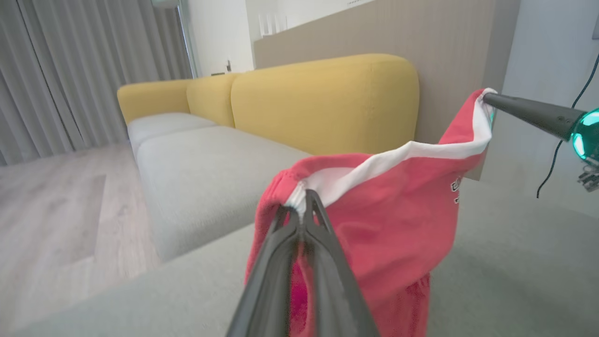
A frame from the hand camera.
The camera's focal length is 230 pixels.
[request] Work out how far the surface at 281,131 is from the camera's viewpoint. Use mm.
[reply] Around 1098 millimeters.
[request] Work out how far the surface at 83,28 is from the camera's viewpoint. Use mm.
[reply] Around 2346 millimeters.
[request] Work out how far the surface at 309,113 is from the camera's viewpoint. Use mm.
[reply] Around 905 millimeters.
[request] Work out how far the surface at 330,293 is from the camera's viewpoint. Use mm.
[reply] Around 63 millimeters.
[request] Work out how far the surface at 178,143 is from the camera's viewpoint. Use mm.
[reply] Around 1055 millimeters.
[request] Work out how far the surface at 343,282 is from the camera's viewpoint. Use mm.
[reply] Around 64 millimeters.
